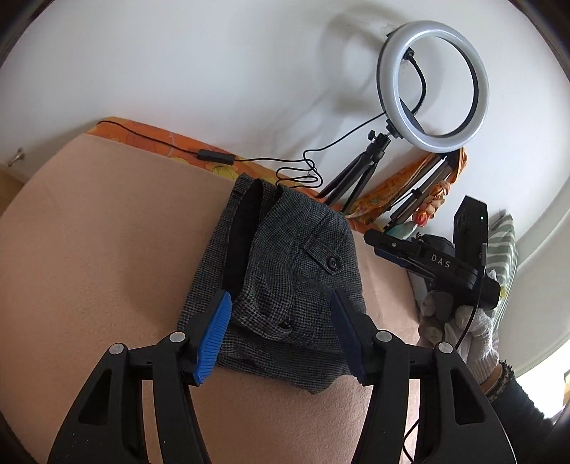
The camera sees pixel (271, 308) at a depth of eighteen centimetres.
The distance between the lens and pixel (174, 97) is thirty-two centimetres.
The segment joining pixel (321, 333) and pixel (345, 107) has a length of thirty-eight centimetres.
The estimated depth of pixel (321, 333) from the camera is nineteen centimetres.
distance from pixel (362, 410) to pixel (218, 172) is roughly forty-three centimetres
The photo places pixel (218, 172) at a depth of thirty-six centimetres.
